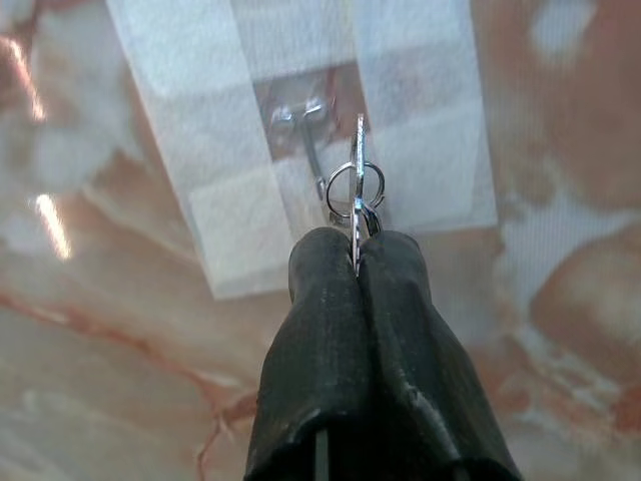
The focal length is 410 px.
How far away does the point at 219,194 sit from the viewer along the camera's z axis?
0.132 m

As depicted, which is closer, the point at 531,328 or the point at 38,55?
the point at 38,55

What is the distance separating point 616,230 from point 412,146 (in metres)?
0.076

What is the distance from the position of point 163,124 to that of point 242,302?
0.066 m

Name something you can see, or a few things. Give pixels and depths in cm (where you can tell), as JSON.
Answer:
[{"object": "small metal hook", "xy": [300, 125], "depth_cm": 12.3}, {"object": "silver key ring", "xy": [355, 191]}]

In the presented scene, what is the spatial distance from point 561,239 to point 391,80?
7.9 cm

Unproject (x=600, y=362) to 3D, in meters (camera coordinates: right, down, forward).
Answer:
(0.107, 0.047, 0.157)

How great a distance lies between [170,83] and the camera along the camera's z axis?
11.9 centimetres

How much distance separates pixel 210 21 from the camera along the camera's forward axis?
11.3 centimetres

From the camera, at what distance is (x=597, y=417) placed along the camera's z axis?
0.168m

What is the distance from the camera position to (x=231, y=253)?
14.1 cm

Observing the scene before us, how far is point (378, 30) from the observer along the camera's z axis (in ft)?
0.369

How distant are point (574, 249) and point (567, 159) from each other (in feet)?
0.105

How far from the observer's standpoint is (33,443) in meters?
0.180

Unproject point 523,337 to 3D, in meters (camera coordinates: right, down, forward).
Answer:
(0.075, 0.036, 0.152)

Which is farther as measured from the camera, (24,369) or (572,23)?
(24,369)

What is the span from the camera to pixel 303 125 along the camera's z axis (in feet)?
0.404

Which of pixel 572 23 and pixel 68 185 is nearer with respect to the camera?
pixel 572 23
